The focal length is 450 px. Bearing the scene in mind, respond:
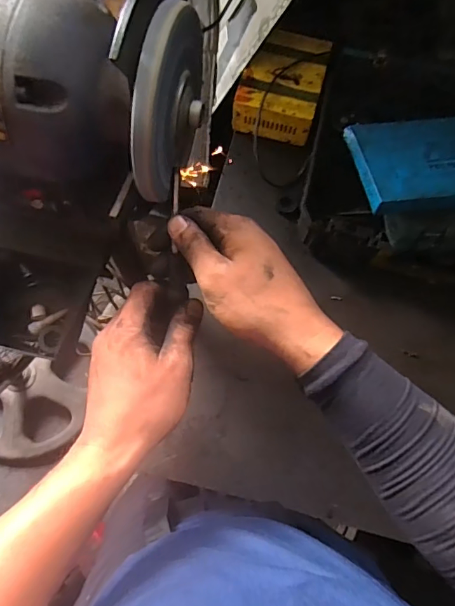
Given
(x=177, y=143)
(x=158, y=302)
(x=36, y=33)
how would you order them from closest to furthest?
1. (x=36, y=33)
2. (x=177, y=143)
3. (x=158, y=302)

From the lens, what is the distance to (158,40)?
28.1 centimetres

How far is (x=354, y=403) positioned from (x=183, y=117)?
0.810ft

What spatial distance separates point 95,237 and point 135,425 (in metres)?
0.209

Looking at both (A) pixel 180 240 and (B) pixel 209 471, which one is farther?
(B) pixel 209 471

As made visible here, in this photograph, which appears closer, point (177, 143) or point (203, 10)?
point (177, 143)

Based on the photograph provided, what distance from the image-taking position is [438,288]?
72.2cm

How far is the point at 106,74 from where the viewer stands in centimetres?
32.0

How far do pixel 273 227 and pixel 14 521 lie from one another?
585 mm

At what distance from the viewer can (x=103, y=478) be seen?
0.314m

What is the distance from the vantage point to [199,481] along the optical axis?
2.112ft

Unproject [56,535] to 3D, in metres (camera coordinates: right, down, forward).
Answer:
(-0.113, 0.154, 0.297)

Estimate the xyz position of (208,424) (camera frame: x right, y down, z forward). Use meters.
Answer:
(-0.028, 0.180, 0.663)

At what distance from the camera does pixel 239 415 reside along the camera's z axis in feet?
2.201

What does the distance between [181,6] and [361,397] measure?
0.294 metres

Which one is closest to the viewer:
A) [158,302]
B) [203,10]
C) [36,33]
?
[36,33]

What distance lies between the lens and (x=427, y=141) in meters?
0.632

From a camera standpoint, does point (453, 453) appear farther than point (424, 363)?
No

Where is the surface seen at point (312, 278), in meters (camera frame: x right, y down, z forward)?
(0.140, -0.040, 0.738)

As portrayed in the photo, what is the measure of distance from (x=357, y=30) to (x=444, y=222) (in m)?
0.472

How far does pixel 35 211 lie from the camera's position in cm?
43.6

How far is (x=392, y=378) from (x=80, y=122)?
293mm

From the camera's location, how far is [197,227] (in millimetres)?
361
